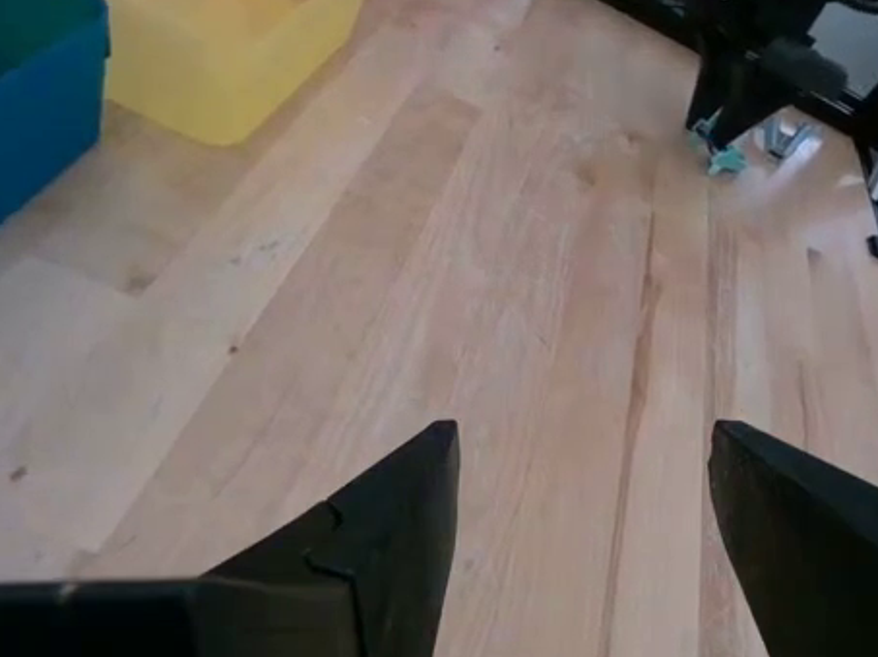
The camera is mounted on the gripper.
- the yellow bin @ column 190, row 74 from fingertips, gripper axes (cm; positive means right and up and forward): [-17, 7, 22]
